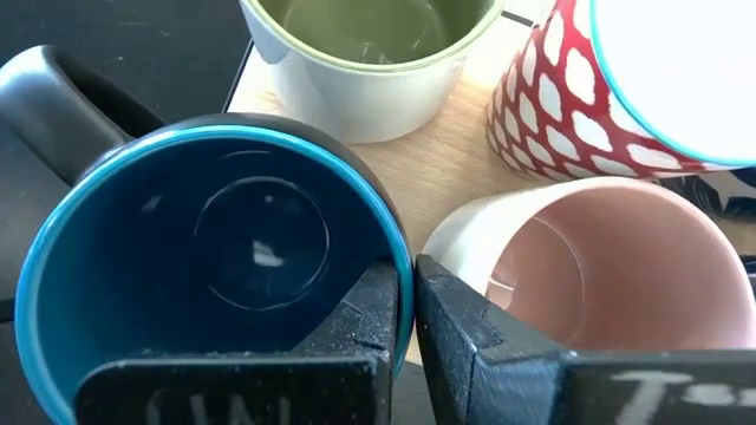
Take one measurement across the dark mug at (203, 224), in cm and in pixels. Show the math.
Physical span ≈ 7.8 cm
Opposite edges: (37, 237), (394, 211)
Span in the image = √((394 − 37)² + (237 − 211)²) = 358 px
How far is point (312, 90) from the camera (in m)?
0.143
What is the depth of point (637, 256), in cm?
16.2
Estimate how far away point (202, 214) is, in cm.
13.8
